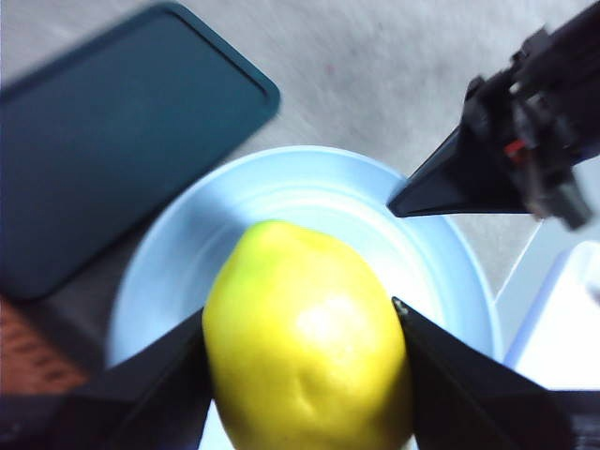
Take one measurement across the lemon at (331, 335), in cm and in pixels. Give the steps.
Physical size ≈ 4.8 cm
Edges: (204, 335), (402, 335)
Size in the image = 402 - 204 = 198 px
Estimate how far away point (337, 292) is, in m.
0.097
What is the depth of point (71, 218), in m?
0.315
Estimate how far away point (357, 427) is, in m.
0.090
